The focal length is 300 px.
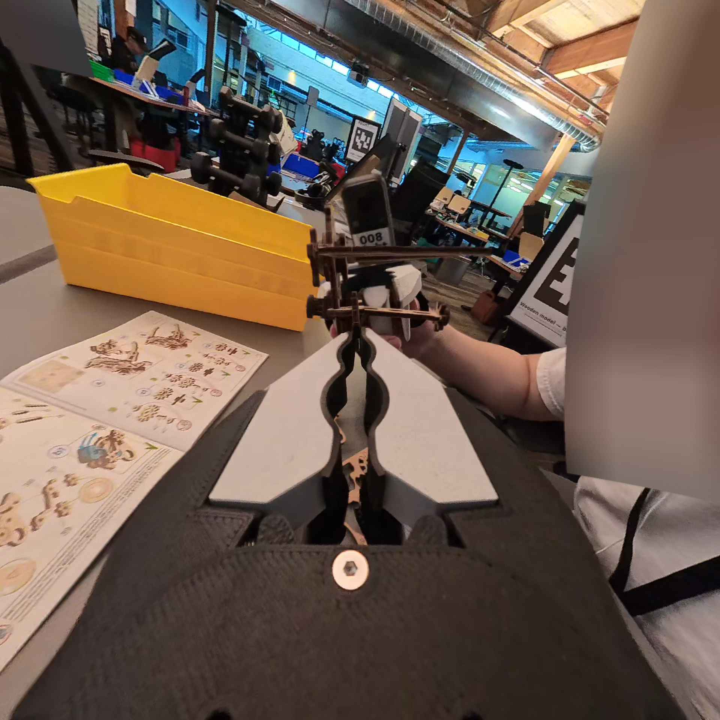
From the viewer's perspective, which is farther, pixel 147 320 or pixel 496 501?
pixel 147 320

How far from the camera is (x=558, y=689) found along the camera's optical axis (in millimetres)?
39

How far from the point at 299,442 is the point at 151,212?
1.800 ft

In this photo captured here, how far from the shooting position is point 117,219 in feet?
0.971

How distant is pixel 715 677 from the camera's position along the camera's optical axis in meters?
0.199

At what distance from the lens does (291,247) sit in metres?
0.536

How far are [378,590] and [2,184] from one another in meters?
3.219

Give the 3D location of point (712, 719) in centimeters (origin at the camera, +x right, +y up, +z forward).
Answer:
(23.2, -23.6, 19.9)

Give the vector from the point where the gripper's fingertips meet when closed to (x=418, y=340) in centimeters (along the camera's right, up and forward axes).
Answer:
(7.0, 0.9, 20.6)

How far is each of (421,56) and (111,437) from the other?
683.0 cm

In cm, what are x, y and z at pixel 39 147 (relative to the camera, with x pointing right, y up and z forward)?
(-288.4, 191.5, 271.9)

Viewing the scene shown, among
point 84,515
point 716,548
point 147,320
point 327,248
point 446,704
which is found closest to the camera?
point 446,704

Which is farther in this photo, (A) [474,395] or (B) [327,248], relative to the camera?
(A) [474,395]

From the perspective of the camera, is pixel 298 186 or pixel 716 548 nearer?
pixel 716 548

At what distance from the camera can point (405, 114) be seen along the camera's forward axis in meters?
1.443

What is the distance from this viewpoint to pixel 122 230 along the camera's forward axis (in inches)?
11.93

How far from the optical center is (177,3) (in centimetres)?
466.6

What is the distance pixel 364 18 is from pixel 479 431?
6.720 metres

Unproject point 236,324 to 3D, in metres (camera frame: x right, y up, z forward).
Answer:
(-0.158, 0.045, 0.384)

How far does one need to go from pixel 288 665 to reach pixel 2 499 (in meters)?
0.219

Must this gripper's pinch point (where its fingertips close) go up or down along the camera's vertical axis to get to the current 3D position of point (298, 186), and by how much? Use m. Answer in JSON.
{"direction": "up", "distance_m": 1.025}

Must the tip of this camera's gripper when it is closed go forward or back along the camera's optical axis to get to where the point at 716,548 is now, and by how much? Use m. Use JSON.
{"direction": "forward", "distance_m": 0.066}

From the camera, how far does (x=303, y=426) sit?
0.083 m

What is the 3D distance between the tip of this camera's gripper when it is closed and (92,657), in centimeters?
12.9

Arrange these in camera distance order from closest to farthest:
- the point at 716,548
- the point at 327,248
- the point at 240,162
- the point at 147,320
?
the point at 327,248
the point at 716,548
the point at 147,320
the point at 240,162

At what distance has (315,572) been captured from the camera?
50 mm

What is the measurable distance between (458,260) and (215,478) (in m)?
4.689
